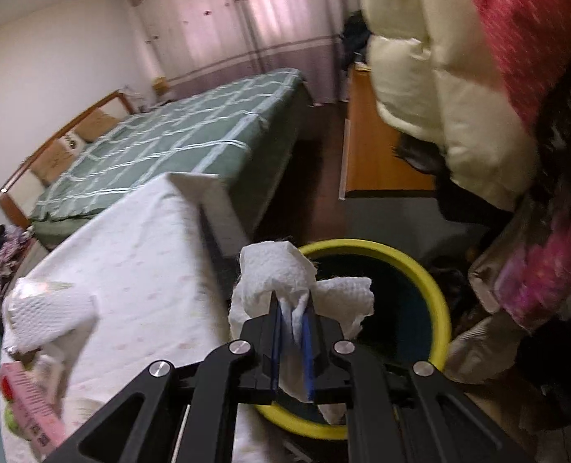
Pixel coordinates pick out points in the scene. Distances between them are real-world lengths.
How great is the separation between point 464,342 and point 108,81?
3.667m

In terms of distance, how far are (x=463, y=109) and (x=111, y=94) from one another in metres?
3.398

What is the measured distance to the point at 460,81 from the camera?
0.503 ft

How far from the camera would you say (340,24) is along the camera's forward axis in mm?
1922

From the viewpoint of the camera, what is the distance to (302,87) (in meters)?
1.797

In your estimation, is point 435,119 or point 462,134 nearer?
point 462,134

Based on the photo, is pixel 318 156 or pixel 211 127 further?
pixel 318 156

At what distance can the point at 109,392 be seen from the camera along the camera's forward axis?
0.190m

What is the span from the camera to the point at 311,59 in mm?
2252

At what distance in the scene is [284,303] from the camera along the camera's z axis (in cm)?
11.1

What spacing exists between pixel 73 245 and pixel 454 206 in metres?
0.709

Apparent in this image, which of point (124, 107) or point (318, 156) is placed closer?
point (318, 156)

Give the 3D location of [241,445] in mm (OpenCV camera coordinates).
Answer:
(-36, 169, 146)

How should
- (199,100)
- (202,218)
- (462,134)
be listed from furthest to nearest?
1. (199,100)
2. (202,218)
3. (462,134)

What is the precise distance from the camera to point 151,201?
0.400m

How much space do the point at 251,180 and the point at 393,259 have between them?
2.890 feet

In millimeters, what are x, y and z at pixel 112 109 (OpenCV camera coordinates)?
(-2026, -1436, 2233)

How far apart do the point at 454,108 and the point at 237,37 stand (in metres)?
2.984

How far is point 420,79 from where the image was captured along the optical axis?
204 mm

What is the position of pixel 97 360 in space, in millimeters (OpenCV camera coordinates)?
(-234, 159, 222)

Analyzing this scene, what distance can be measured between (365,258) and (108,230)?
439 mm

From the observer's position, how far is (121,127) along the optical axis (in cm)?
205.4

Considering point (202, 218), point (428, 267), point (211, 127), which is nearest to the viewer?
point (202, 218)
